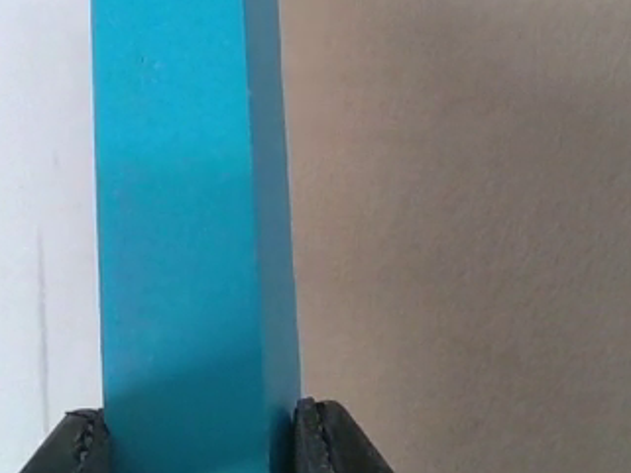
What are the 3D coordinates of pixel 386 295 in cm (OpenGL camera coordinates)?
(1.2, -1.0, -14.0)

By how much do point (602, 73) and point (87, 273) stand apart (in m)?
0.101

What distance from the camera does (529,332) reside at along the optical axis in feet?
0.441

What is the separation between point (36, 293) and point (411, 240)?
7.6 cm

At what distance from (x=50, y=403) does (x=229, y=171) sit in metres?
0.086

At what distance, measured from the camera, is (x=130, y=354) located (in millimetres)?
87

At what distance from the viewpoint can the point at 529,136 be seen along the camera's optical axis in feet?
0.451

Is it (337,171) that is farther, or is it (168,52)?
(337,171)

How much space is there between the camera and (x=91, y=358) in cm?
15.0

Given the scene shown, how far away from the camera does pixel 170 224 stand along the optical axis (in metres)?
0.087

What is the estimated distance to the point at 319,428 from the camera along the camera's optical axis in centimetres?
8.5

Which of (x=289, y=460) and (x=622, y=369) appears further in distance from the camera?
(x=622, y=369)

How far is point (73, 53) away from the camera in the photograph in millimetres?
158

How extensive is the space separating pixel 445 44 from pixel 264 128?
6.2 centimetres

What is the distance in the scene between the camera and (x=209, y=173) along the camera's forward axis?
8.7 cm

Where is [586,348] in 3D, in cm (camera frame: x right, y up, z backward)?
(4.3, -1.8, -13.3)

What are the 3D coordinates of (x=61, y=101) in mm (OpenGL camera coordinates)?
(-54, 29, -157)

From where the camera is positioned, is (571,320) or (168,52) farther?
(571,320)

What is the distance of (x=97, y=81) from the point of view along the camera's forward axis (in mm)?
88

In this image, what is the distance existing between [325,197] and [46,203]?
0.193 ft
